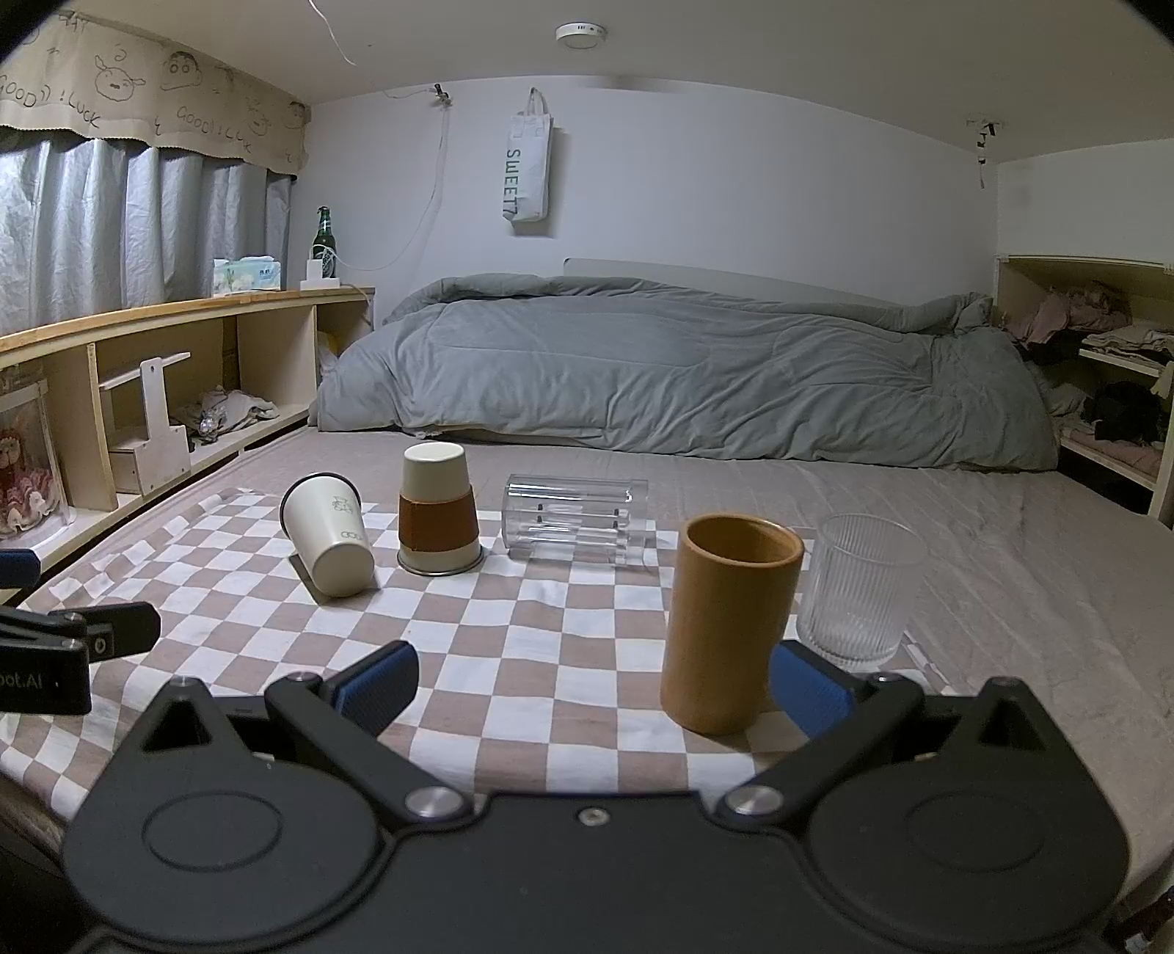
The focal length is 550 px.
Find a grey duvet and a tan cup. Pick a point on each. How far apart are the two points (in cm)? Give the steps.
Grey duvet: at (596, 362), depth ≈ 114.9 cm
Tan cup: at (735, 577), depth ≈ 26.7 cm
Difference across the image ≈ 35.9 cm
Depth difference = 114.9 - 26.7 = 88.2 cm
Straight-line distance = √(difference across the image² + depth difference²) = √(35.9² + 88.2²) = 95.2 cm
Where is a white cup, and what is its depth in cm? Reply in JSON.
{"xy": [320, 514], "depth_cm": 42.5}
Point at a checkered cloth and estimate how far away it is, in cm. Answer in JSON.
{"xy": [540, 657], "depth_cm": 37.1}
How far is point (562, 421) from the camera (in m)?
1.12
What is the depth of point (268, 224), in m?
1.24
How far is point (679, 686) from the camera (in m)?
0.31
